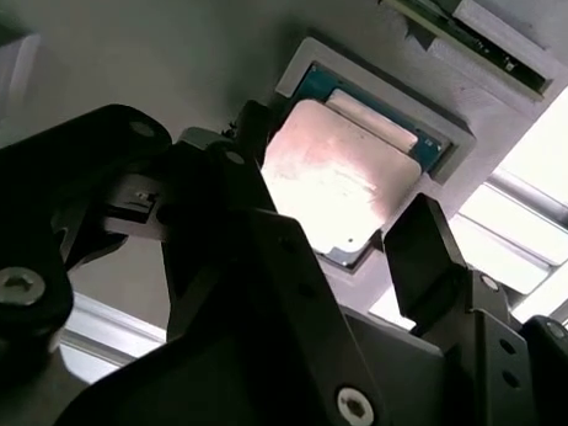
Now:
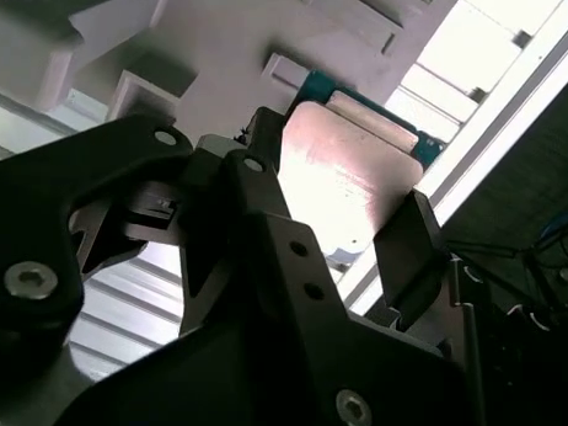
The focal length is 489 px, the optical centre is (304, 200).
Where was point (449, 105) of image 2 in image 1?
[534, 241]
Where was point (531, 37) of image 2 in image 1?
out of view
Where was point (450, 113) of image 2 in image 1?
[534, 253]
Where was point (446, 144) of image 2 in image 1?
[523, 296]
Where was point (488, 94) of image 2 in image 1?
out of view
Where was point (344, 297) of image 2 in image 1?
out of view
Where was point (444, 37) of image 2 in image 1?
[537, 138]
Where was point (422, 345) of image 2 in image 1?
on the gripper
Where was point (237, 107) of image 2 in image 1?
hidden
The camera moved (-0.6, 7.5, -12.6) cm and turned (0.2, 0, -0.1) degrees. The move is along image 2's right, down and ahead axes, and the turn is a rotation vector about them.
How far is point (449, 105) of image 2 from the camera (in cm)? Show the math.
Same point in image 1: (534, 241)
Lens distortion: small
Corrected for the turn = (534, 241) rotated by (-0.2, 0, 0.1) degrees = (534, 243)
Disparity in y = 243 - 105 = 138 px
Pixels from centre = 243 - 200 = 43 px
Depth = (focal length * move down - pixels from centre * move ahead) / disparity = (489 * 7.5 - 43 * (-12.6)) / 138 = (3667.5 - (-541.8)) / 138 = 4209.3 / 138 = 30.5 cm
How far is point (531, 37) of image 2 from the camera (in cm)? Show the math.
Same point in image 1: out of view, so can't triangulate
Estimated depth ~ 28.3 cm
